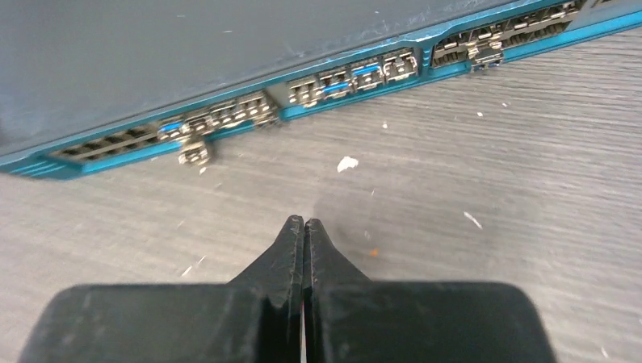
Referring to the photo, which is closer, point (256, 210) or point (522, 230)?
point (522, 230)

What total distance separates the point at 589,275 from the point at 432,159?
0.265ft

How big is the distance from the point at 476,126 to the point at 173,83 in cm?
14.9

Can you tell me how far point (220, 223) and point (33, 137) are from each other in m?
0.107

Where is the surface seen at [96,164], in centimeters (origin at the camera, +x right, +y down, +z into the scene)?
(-13.9, -1.0, 21.1)

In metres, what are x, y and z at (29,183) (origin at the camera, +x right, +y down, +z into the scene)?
(-0.196, 0.001, 0.226)

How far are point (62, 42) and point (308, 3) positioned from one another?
0.143m

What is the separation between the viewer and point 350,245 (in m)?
0.172

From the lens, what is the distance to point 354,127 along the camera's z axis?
0.599ft

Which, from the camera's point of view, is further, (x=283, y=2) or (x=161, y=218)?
(x=161, y=218)

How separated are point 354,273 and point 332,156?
0.101 m

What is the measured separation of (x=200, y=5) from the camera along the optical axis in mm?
179

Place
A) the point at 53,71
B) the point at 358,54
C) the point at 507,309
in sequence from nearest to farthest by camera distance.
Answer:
the point at 507,309, the point at 358,54, the point at 53,71

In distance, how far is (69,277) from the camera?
206 mm

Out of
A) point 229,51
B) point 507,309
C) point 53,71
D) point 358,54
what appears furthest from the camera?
point 53,71

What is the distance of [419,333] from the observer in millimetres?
32

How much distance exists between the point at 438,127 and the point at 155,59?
5.81 inches

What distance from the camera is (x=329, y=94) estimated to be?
170mm

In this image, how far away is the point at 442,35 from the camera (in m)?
0.141

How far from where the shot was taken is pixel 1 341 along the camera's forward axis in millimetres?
209

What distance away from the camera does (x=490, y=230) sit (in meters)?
0.159

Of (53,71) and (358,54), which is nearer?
(358,54)

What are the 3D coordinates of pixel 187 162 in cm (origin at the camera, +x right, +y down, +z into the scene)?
(-7.4, -1.1, 19.2)
